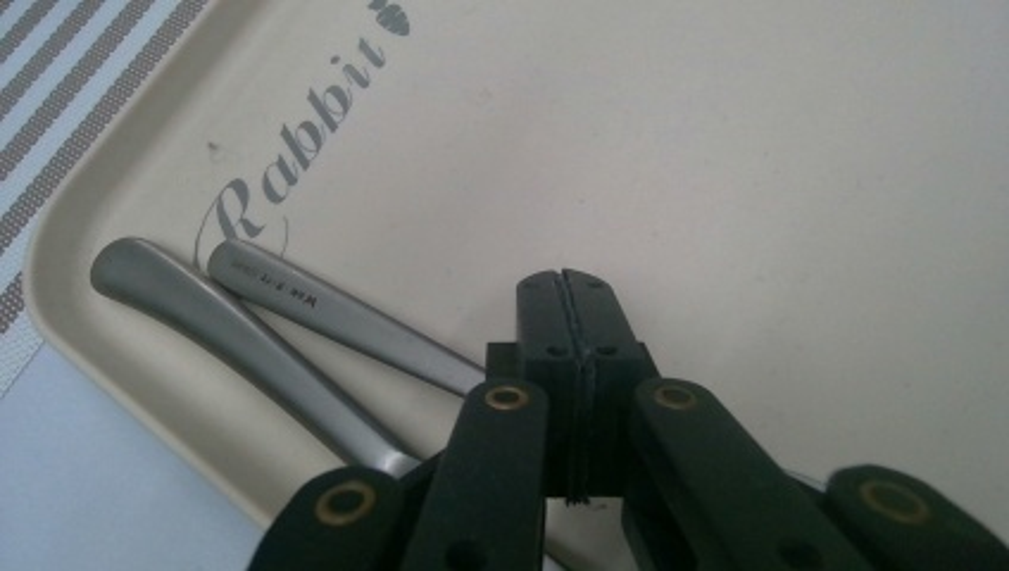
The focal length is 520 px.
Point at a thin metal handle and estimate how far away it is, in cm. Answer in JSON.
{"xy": [265, 279], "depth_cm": 13.1}
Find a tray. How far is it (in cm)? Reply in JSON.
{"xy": [734, 155], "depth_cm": 11.9}
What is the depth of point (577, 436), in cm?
7.7
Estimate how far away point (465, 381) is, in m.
0.113
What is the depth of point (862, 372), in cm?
10.0
